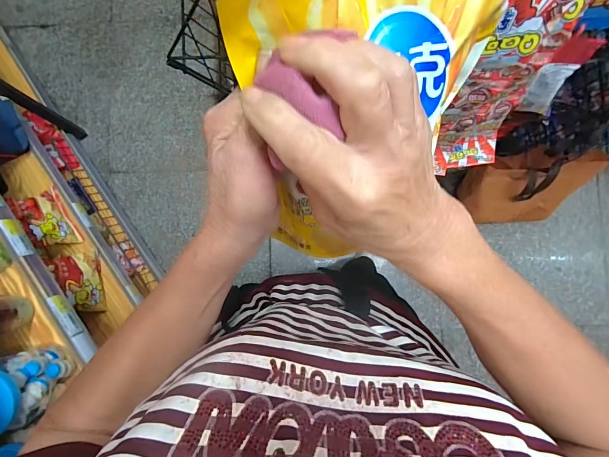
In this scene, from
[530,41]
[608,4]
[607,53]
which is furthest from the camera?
[607,53]

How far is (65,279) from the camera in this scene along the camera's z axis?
80.8 centimetres

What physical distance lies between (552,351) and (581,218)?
1.400 metres

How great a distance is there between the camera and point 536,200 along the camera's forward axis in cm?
118.5

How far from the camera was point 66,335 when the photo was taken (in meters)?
0.616

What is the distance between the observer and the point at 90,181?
1.196m

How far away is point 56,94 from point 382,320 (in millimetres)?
1546

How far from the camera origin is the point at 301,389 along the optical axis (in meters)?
0.233

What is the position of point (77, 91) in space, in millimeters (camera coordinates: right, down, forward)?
(-889, -535, 1352)

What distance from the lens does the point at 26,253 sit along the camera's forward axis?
2.076 ft

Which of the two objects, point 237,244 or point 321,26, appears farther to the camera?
point 237,244

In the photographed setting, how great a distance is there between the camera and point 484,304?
0.241 metres

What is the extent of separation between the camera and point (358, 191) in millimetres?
178

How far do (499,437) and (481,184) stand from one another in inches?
39.32

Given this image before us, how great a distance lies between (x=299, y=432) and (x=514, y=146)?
1199 mm

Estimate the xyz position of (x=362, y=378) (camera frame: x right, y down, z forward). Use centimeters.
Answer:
(3.9, 10.3, 25.0)

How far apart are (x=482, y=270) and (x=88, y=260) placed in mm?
911

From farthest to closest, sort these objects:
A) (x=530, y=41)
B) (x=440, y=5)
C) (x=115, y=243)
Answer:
1. (x=115, y=243)
2. (x=530, y=41)
3. (x=440, y=5)

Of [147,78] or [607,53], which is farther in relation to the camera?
[147,78]

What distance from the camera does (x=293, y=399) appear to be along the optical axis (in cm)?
22.7

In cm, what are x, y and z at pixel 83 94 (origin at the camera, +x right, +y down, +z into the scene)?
(-86.3, -52.2, 134.8)

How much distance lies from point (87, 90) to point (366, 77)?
5.103ft

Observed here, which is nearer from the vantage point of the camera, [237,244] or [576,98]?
[237,244]
